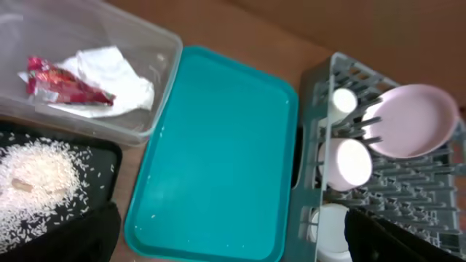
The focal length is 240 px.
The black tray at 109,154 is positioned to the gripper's left.
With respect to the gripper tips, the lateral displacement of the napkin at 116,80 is 20.5 cm to the left.
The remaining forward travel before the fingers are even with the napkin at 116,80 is 33.7 cm.
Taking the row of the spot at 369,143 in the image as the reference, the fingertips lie below it.
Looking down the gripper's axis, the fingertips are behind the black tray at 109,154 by 27.3 cm.
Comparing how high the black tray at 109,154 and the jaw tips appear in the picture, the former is higher.
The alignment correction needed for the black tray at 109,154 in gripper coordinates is 21.3 cm to the left and 14.1 cm down.
